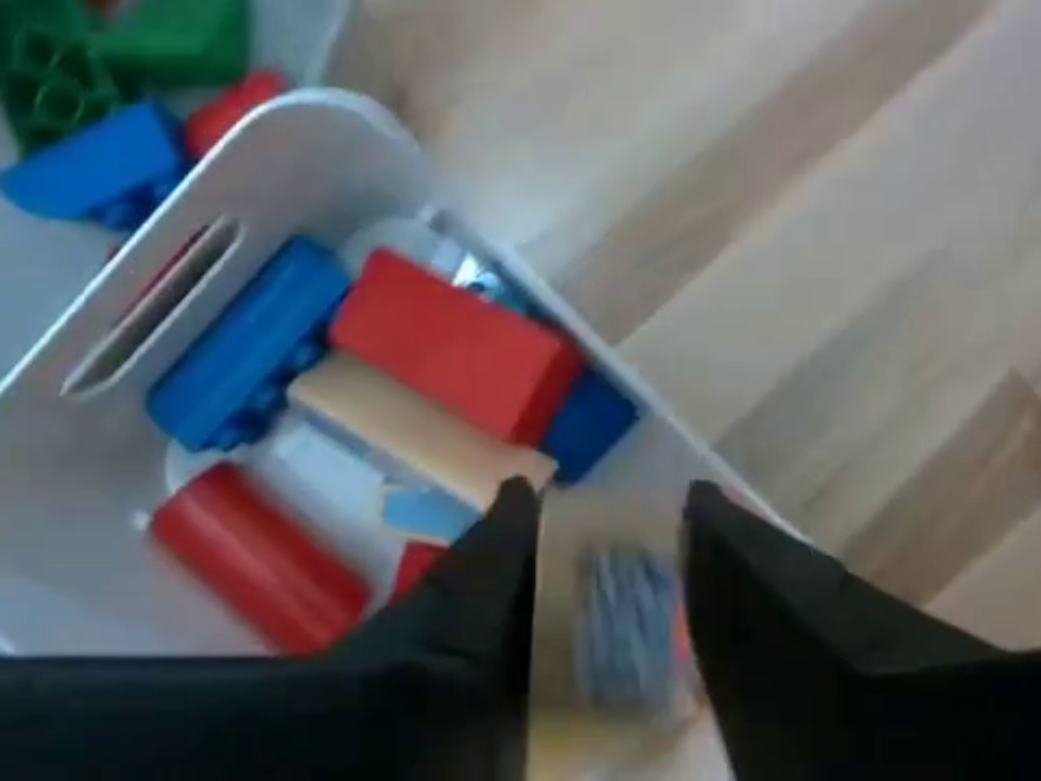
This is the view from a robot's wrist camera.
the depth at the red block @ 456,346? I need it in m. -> Roughly 0.179 m.
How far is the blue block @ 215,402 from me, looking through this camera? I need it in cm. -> Estimated at 19.0 cm.
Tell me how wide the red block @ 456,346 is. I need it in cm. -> 2.8 cm
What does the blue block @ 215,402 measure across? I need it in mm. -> Probably around 24 mm.
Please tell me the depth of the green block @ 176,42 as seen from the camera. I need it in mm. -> 193 mm, roughly.
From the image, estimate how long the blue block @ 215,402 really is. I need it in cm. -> My estimate is 6.5 cm.
